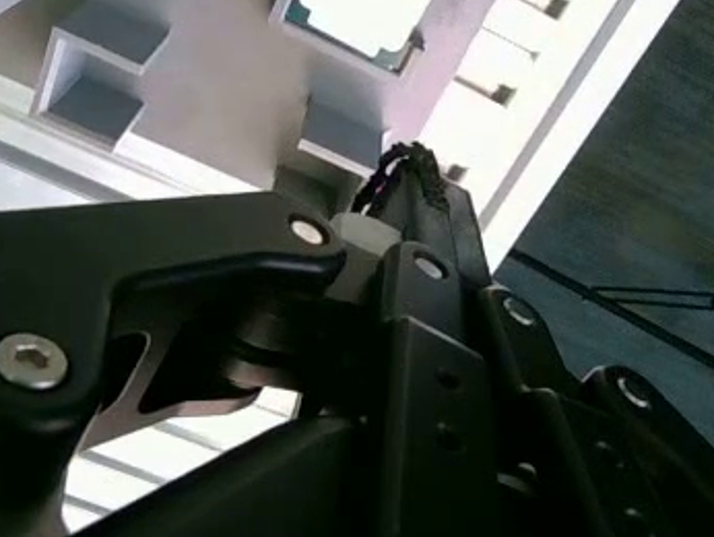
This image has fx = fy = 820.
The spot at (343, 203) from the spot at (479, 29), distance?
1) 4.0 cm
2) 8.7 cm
2) 8.7 cm

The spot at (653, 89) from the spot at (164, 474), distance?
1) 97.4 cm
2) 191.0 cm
1) 97.4 cm

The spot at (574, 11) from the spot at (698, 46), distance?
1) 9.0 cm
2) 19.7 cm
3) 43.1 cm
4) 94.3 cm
4) 94.3 cm

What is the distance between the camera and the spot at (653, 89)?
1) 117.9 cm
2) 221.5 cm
1) 117.9 cm

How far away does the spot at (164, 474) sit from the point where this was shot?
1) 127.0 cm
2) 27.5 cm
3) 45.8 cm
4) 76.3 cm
3) 45.8 cm

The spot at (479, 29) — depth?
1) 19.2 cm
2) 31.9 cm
2) 31.9 cm

